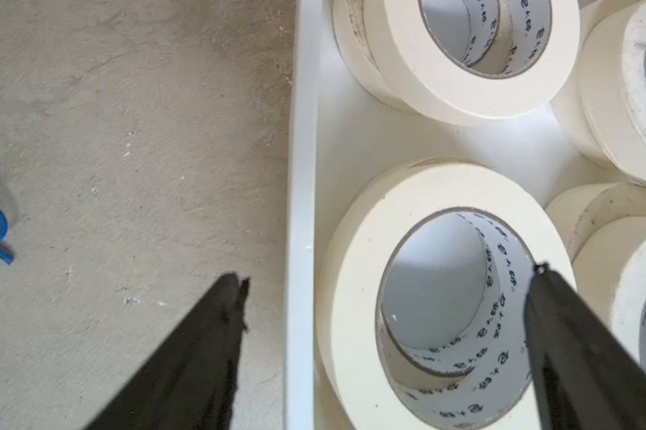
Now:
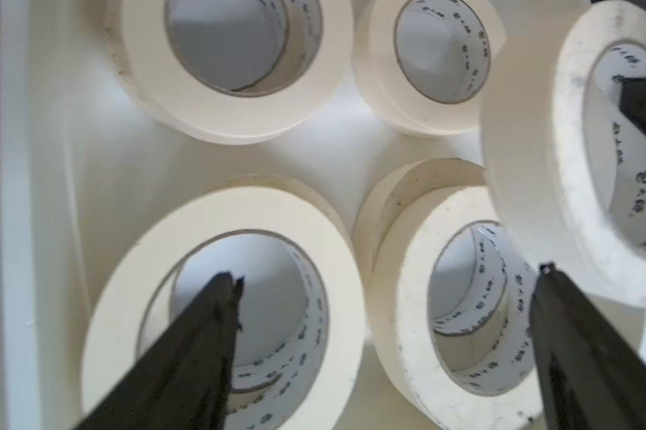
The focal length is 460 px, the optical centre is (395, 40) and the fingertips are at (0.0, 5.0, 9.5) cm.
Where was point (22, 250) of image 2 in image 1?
[310, 177]
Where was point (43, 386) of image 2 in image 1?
[313, 313]
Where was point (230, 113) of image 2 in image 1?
[465, 89]
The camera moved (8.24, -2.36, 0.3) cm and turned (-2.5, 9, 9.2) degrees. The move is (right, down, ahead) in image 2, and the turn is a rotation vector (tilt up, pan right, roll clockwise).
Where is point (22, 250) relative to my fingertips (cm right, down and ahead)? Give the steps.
Same point in image 1: (310, 177)
Lens distortion: small
Without the rotation = (310, 177) rotated by (2.5, -9, -9.2) degrees = (257, 178)
Shift in x = 257 - 22 = 235 px
Pixels from centre = 257 - 395 = -138 px
Depth = (focal length × move right - pixels from centre × move ahead) / shift = (460 × 8.24 - (-138) × 0.3) / 235 = (3790.4 - (-41.4)) / 235 = 3831.8 / 235 = 16.3 cm
Right of the camera ≈ -13.3 cm
Down from the camera ≈ 7.0 cm
From the fingertips = (right, down, depth) - fingertips = (-13.3, 7.0, 16.3) - (0.0, 5.0, 9.5) = (-13.3, 2.0, 6.8) cm
Between the fingers? no
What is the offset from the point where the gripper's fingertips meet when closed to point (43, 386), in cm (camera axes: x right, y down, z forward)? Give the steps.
Same point in image 1: (313, 313)
Lens distortion: small
Without the rotation = (313, 313) rotated by (2.5, -9, -9.2) degrees = (284, 310)
Shift in x = 284 - 43 = 241 px
Pixels from centre = 284 - 395 = -111 px
Depth = (focal length × move right - pixels from centre × move ahead) / shift = (460 × 8.24 - (-111) × 0.3) / 241 = (3790.4 - (-33.3)) / 241 = 3823.7 / 241 = 15.9 cm
Right of the camera ≈ -12.2 cm
Down from the camera ≈ 11.3 cm
From the fingertips = (right, down, depth) - fingertips = (-12.2, 11.3, 15.9) - (0.0, 5.0, 9.5) = (-12.2, 6.3, 6.4) cm
Between the fingers? no
